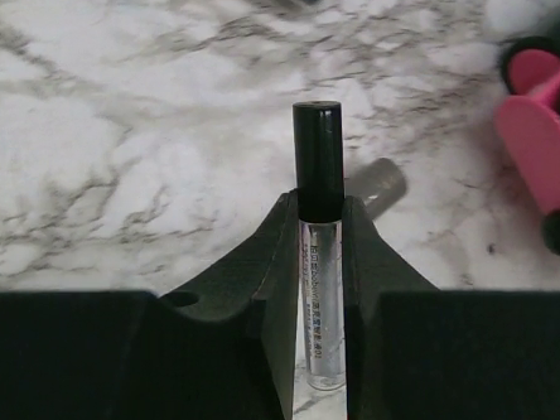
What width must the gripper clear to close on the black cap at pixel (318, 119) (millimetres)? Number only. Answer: 13
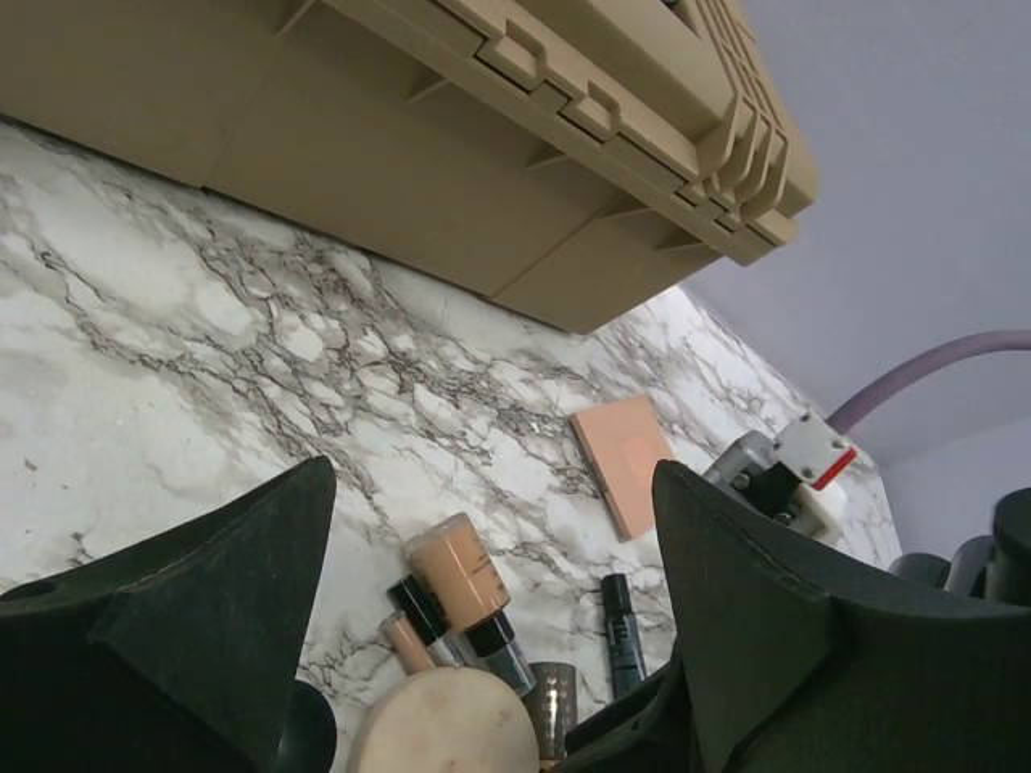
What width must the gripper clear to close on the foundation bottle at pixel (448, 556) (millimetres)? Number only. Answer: 32
